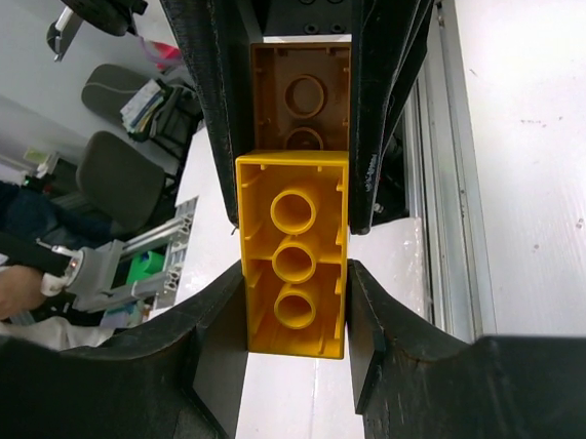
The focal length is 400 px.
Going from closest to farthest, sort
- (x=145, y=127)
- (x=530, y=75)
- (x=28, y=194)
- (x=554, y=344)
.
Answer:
(x=554, y=344) → (x=530, y=75) → (x=28, y=194) → (x=145, y=127)

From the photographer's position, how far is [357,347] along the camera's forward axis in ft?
0.320

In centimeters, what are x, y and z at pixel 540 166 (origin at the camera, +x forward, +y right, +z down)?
(38.6, 24.7, -5.3)

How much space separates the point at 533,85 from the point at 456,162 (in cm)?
11.6

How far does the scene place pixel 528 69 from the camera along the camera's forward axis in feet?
1.438

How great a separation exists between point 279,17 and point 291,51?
3.6cm

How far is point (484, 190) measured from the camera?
41.9cm

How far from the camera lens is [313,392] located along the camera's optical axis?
1.548 ft

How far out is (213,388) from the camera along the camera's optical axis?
0.088 m

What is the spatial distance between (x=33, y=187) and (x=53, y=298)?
1858 millimetres

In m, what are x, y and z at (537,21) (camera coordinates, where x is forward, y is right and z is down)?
(0.454, 0.289, -0.235)

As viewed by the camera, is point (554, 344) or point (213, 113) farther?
point (213, 113)

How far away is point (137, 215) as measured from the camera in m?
2.096

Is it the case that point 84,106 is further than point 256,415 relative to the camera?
Yes

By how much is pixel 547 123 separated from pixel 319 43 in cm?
38.1

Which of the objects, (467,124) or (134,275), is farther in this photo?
(134,275)

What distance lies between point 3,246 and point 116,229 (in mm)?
1565

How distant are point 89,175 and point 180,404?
2042 millimetres

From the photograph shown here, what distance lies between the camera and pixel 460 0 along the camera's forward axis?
559 millimetres

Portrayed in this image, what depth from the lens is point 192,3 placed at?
101mm

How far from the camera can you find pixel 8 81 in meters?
2.410

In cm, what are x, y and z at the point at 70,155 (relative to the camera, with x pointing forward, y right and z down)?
(277.9, -150.0, -43.3)

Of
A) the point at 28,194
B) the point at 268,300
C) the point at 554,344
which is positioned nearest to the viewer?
the point at 554,344
